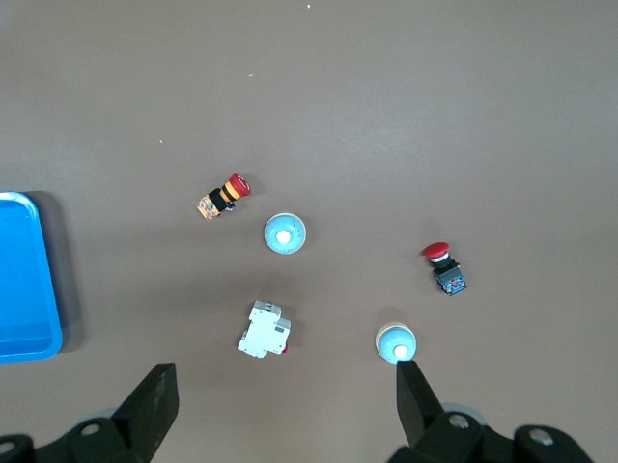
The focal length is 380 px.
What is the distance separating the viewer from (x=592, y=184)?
575 millimetres

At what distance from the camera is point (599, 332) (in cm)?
61.3

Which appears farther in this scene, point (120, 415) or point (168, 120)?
point (168, 120)

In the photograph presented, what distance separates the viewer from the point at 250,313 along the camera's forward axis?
0.605m

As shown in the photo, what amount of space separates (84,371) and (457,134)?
712 mm

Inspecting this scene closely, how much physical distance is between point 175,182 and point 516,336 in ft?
1.976

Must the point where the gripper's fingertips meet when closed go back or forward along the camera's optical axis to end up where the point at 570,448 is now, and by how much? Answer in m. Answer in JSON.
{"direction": "back", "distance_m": 0.072}

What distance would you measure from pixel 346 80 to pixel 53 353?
61.4 cm

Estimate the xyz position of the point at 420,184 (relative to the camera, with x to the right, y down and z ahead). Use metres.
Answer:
(0.168, -0.075, 0.574)

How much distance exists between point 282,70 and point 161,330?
45.0cm

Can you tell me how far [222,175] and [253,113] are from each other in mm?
104

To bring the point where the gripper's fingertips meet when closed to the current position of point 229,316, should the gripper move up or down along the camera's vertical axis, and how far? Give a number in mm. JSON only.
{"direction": "down", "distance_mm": 76}

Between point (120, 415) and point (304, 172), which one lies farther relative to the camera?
point (304, 172)

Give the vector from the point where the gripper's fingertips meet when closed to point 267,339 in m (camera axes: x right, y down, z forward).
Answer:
(-0.056, 0.103, 0.410)

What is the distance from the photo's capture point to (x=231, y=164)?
1.862ft

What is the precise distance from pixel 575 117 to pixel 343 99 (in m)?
0.352

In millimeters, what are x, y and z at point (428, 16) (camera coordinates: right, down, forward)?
(170, -314, 537)

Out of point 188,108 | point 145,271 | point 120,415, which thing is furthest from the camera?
point 145,271

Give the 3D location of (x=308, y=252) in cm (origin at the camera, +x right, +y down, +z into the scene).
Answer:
(-0.4, 3.0, 59.0)

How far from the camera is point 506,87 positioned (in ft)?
1.813

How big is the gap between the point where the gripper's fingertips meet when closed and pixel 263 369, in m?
0.491

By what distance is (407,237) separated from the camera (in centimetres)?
58.8

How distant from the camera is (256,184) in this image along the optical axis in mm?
573

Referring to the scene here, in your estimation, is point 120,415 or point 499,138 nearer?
point 120,415

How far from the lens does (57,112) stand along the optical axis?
554 mm

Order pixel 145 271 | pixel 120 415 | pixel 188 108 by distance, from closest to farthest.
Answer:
1. pixel 120 415
2. pixel 188 108
3. pixel 145 271

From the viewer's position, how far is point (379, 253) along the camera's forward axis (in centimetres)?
59.1
